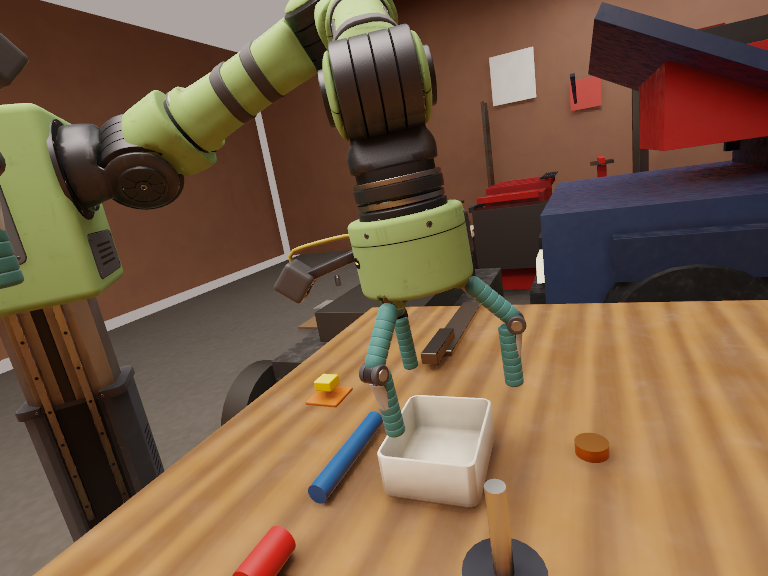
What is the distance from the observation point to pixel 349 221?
285.53 inches

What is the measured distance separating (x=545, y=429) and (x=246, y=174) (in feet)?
25.094

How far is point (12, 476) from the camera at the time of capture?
214.9 cm

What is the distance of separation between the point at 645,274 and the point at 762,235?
0.377 metres

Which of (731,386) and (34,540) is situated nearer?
(731,386)

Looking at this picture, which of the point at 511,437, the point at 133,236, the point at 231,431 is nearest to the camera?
the point at 511,437

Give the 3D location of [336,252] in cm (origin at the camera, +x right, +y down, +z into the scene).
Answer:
(-81.4, -60.9, 742.1)

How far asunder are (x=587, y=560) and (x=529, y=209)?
3288 mm

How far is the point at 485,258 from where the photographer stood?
3.593 meters

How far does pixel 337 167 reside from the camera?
23.129ft

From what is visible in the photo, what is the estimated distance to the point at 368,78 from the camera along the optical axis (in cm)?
25.7

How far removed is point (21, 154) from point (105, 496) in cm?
57.9

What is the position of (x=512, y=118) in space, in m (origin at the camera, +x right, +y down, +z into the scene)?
(1.727, -2.278, 5.817)

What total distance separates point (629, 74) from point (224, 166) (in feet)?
19.603

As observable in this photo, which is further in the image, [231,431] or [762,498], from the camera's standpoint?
[231,431]

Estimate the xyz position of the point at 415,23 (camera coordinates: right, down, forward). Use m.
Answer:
(0.433, -3.635, 5.950)

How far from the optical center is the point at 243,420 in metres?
0.580

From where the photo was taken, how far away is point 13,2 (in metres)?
4.405

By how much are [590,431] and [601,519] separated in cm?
11.8

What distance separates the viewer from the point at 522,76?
18.344 feet

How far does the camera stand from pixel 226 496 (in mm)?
436

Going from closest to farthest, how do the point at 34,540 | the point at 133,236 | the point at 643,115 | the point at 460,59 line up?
the point at 34,540 < the point at 643,115 < the point at 133,236 < the point at 460,59

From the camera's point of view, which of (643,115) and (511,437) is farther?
(643,115)
